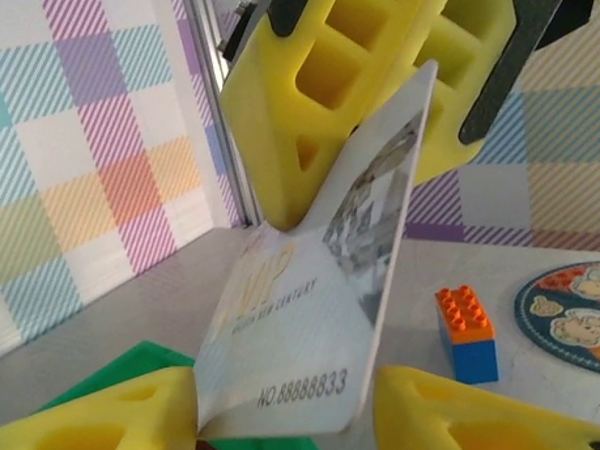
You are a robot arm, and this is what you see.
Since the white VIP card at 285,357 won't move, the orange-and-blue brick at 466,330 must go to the left in the image to meet it.
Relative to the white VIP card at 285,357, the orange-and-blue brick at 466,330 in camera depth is farther.
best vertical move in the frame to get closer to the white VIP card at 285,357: up
